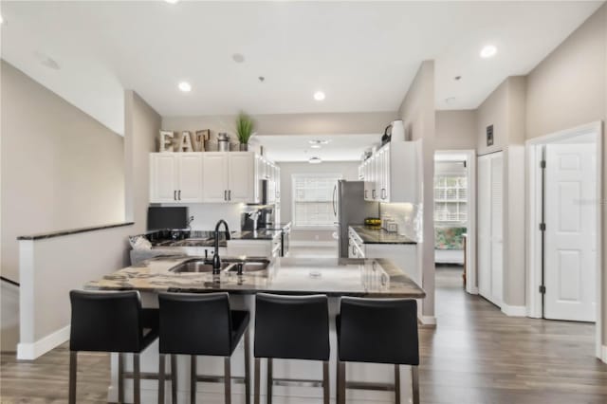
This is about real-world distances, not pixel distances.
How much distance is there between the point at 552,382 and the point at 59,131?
6557 mm

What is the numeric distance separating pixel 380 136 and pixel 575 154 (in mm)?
2466

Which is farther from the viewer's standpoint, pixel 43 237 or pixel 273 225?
pixel 273 225

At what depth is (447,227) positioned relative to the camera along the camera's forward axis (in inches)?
261

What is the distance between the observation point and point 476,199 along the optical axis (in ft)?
15.3

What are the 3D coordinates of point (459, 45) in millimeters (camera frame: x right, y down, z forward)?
(1632, -1632, 3262)

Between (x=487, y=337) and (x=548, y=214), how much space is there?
1.64 metres

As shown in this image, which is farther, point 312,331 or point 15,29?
point 15,29

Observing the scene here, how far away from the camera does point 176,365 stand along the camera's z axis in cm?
206

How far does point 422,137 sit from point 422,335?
84.9 inches

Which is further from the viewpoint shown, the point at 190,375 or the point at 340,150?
the point at 340,150

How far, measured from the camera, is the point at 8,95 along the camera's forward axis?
3.95 meters

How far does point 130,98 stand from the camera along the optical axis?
4430mm

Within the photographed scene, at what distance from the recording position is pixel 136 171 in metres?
4.51

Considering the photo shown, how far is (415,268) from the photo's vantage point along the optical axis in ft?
12.4

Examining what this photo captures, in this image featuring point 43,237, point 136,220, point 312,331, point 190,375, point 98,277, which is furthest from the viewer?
point 136,220

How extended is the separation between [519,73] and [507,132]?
2.31ft

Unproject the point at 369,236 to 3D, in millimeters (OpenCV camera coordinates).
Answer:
(908, 477, 4297)

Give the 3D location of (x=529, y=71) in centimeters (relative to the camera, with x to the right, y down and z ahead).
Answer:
(270, -156, 372)

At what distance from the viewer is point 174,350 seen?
70.6 inches

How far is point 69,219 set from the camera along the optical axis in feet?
16.1

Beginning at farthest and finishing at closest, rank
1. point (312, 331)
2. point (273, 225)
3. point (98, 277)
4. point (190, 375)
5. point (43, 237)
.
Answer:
point (273, 225) > point (98, 277) > point (43, 237) > point (190, 375) > point (312, 331)

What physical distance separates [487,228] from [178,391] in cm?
426
